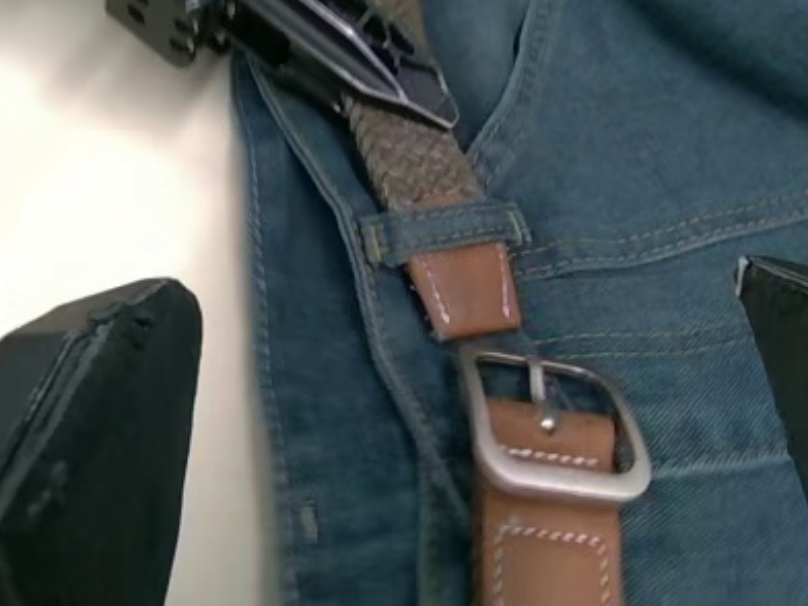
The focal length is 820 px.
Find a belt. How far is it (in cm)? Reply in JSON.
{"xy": [561, 466], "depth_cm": 17.5}
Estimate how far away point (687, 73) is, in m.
0.289
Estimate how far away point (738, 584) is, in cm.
18.2
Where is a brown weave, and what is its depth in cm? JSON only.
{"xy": [419, 167], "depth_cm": 22.3}
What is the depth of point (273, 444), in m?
0.193
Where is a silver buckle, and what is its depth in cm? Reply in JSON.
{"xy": [510, 475], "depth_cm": 17.0}
